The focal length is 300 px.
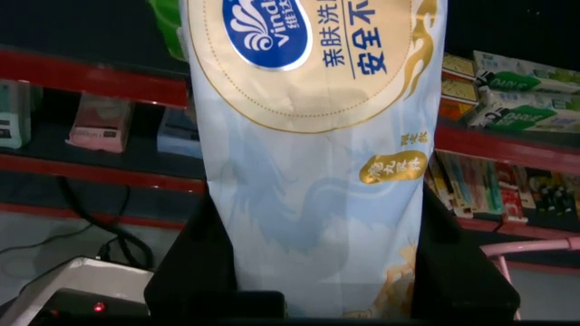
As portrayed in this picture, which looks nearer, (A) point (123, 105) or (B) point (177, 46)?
(B) point (177, 46)

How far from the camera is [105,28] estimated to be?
380 mm

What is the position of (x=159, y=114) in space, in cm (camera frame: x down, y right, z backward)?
(-12.3, -33.8, -78.8)

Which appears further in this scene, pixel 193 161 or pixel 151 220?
pixel 151 220

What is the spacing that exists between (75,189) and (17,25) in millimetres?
835

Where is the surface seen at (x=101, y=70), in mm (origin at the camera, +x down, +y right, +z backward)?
(-109, -223, -359)

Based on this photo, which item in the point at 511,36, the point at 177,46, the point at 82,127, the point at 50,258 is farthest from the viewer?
the point at 50,258

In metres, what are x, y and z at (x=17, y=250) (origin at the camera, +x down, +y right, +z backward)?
(0.306, -0.929, -1.036)

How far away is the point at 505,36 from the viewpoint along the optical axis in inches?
19.93

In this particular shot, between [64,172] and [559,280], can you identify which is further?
[559,280]

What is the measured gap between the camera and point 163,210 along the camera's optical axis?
1.073m

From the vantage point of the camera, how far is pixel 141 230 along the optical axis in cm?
112.0

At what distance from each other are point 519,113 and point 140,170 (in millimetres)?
753

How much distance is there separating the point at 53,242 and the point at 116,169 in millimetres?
600

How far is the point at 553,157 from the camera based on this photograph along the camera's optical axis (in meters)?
0.446

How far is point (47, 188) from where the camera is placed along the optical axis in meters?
1.014

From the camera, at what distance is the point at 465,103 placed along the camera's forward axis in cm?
40.9

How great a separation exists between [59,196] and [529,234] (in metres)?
1.479

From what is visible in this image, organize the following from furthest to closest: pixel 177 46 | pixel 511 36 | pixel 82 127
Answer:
pixel 82 127, pixel 511 36, pixel 177 46

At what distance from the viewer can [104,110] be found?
0.726m

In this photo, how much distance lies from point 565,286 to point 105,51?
1829 millimetres

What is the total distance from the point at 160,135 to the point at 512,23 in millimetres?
746

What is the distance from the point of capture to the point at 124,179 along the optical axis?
743mm
